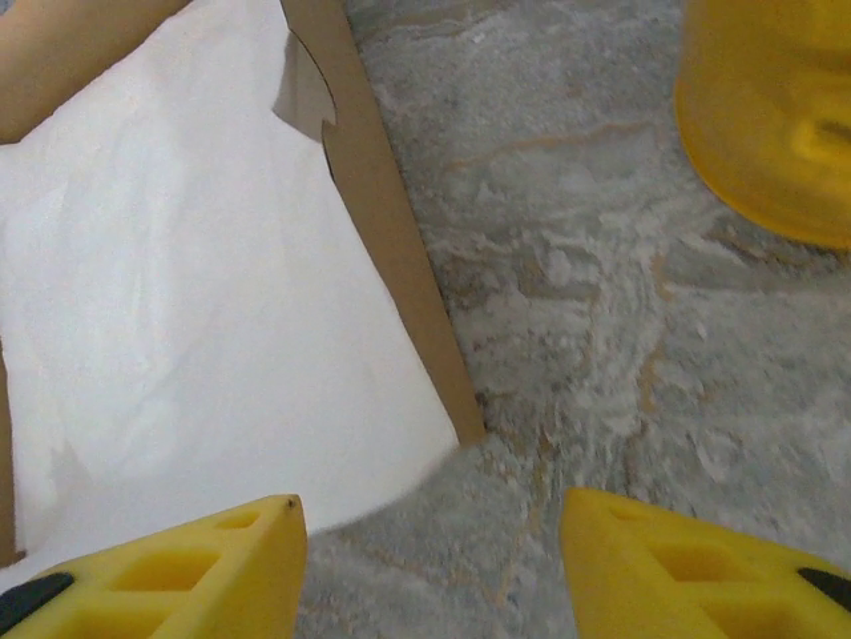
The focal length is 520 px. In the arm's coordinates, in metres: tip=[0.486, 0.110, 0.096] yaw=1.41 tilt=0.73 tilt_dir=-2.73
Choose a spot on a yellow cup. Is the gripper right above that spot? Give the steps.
Yellow cup: at (763, 83)
Where the gripper would land: (538, 465)
Offset right in the image ≈ 0.059 m
Offset up in the image ≈ 0.070 m
Image right, in the arm's axes = (cos(yaw), sin(yaw)) = (cos(1.41), sin(1.41)) = (0.160, 0.987)
Image up, in the arm's axes = (-sin(yaw), cos(yaw)) = (-0.987, 0.160)
Move = offset right × image right + offset up × image up = 0.059 × (0.160, 0.987) + 0.070 × (-0.987, 0.160) = (-0.060, 0.069) m
Target = tip + move = (0.486, 0.110) + (-0.060, 0.069) = (0.426, 0.179) m
Length of the move = √((-0.060)² + 0.069²) = 0.091 m
Lined up (within 0.02 m)? 0.091 ≥ 0.02, so no
